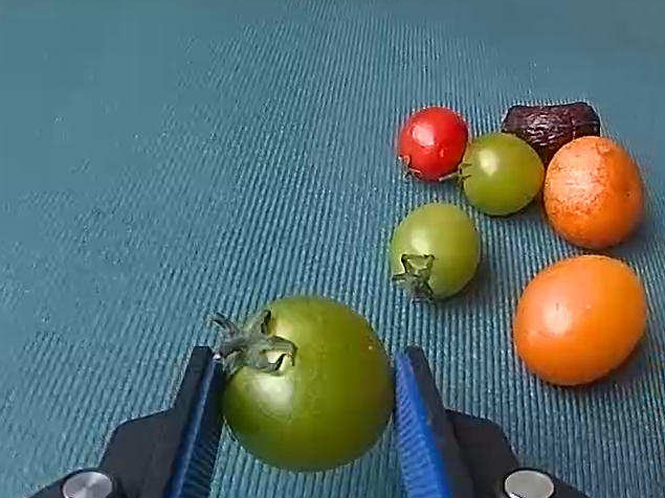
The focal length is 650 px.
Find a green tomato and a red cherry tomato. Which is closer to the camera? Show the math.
Green tomato: pixel (307, 401), depth ≈ 11.3 cm
Red cherry tomato: pixel (435, 137), depth ≈ 23.0 cm
Compare the depths: 11.3 < 23.0
Answer: green tomato
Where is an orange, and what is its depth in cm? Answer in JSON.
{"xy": [580, 316], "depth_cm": 16.6}
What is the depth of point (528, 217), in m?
0.235
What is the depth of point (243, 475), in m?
0.154
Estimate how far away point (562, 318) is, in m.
0.166
